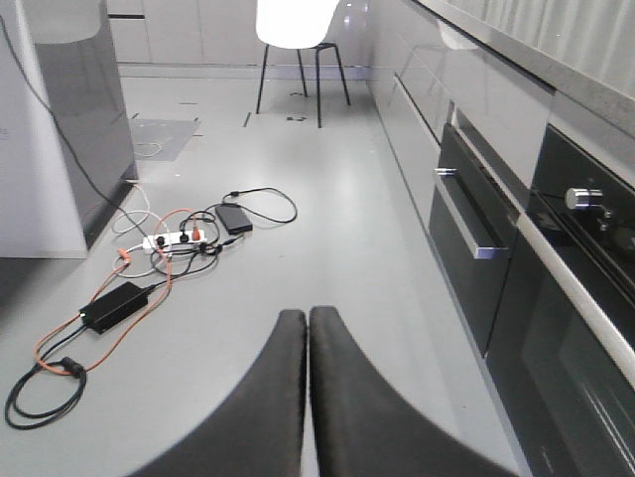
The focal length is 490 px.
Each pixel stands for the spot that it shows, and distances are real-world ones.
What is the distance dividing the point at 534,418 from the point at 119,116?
185.1cm

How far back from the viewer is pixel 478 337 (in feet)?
4.046

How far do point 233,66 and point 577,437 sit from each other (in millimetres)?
3533

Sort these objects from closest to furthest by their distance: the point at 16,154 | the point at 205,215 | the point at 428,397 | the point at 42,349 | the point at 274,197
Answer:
the point at 428,397
the point at 42,349
the point at 16,154
the point at 205,215
the point at 274,197

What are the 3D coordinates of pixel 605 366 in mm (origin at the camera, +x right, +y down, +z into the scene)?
(420, 207, 692)

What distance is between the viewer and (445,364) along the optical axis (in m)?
1.329

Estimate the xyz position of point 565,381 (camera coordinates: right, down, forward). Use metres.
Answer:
(0.427, 0.268, 0.814)

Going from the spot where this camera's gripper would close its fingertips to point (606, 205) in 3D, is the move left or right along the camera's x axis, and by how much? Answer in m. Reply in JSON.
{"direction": "right", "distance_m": 0.415}

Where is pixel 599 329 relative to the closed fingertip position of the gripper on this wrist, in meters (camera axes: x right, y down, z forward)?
(0.377, 0.113, 0.514)

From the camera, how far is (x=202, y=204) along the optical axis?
208.9 centimetres

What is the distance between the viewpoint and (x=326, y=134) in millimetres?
2836

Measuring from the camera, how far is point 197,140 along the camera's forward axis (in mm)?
2728

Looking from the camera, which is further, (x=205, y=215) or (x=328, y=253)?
(x=205, y=215)

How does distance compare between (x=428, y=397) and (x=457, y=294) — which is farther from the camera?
(x=457, y=294)

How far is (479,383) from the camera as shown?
4.180ft

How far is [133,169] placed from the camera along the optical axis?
2.258 meters

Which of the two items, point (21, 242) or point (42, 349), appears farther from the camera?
point (21, 242)

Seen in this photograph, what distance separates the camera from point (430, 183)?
1744 millimetres

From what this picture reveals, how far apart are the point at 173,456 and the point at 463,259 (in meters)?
1.360

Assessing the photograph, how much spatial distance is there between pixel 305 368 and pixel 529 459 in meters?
1.065

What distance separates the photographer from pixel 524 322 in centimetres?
96.3

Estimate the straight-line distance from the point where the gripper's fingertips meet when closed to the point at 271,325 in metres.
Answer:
1.359

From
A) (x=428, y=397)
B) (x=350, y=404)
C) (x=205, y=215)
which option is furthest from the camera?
(x=205, y=215)

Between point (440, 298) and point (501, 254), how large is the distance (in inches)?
20.71

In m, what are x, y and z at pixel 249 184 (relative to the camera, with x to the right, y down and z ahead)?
(-0.258, -0.155, 2.260)

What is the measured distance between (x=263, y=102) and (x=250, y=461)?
11.102 feet

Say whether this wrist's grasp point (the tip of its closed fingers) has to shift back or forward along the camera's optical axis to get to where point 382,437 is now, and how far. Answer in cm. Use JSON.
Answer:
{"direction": "back", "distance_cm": 5.4}
